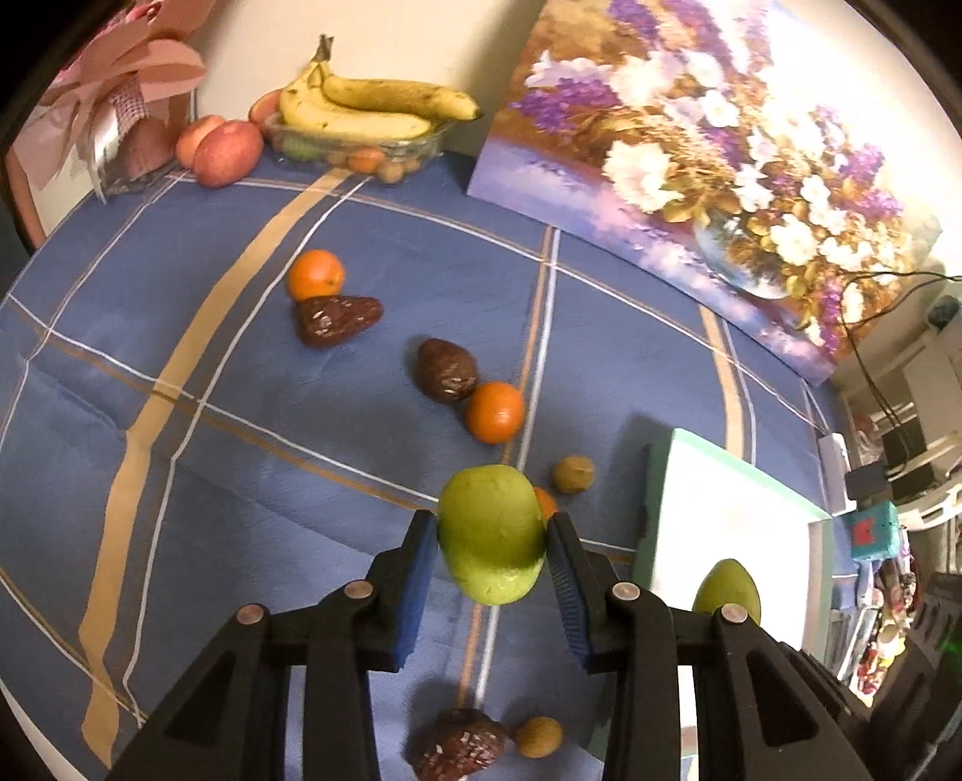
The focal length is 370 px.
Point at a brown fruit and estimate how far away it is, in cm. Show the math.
Position in the image: (445, 372)
Edges: (415, 367), (476, 376)
Size in the image = √((476 - 415)² + (376 - 367)²) = 62 px
Physical size ≈ 3.6 cm
Depth = focal length × physical size / size in the image = 370 × 3.6 / 62 = 21.5 cm
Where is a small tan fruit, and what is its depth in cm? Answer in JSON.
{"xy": [546, 733], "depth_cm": 14.3}
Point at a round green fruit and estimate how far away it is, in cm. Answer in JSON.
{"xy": [489, 510], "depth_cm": 11.3}
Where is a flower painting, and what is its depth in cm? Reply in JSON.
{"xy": [659, 125], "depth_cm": 23.1}
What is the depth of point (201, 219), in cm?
22.3
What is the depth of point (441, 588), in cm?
18.2
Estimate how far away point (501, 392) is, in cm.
20.5
